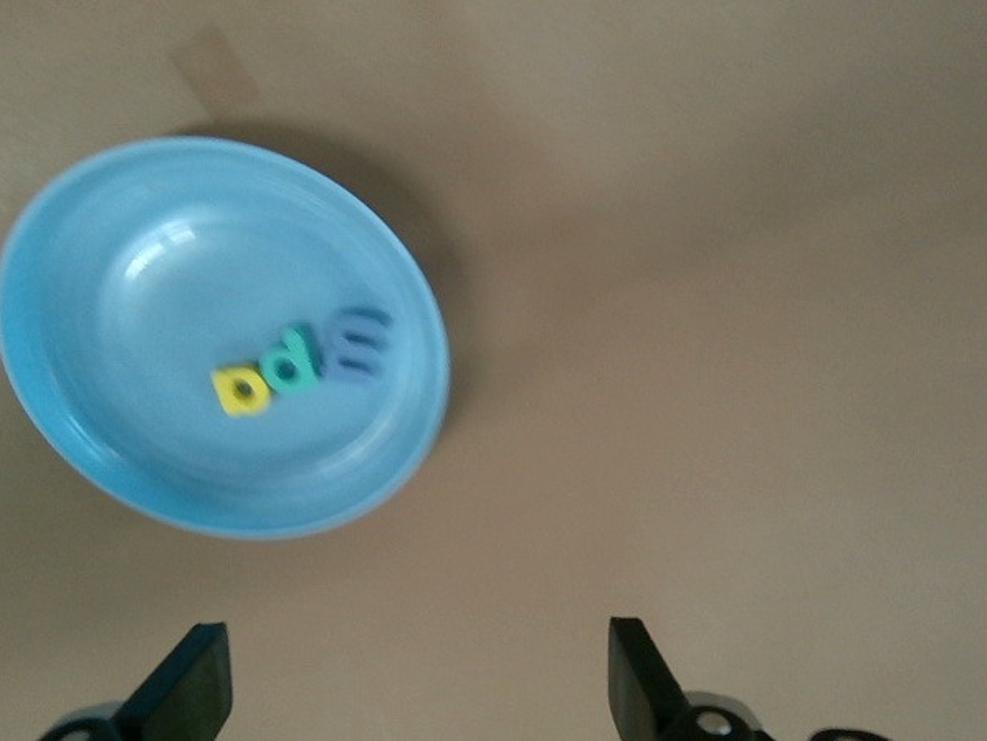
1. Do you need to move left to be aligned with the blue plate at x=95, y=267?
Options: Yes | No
Yes
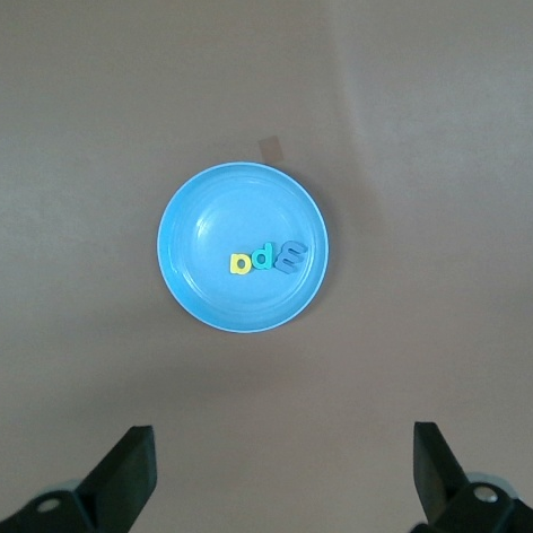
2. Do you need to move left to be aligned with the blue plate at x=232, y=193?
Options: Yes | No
Yes
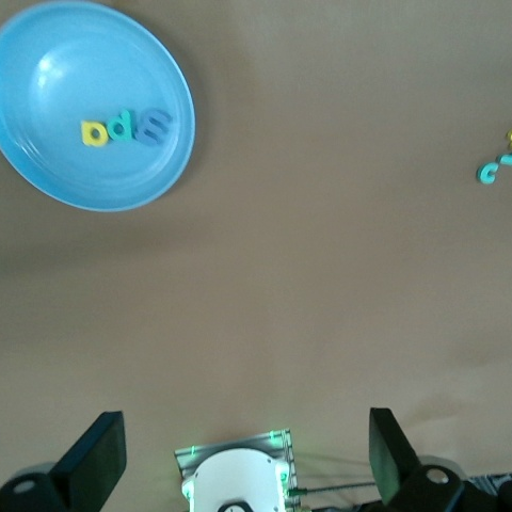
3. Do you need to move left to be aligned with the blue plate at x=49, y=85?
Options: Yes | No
Yes
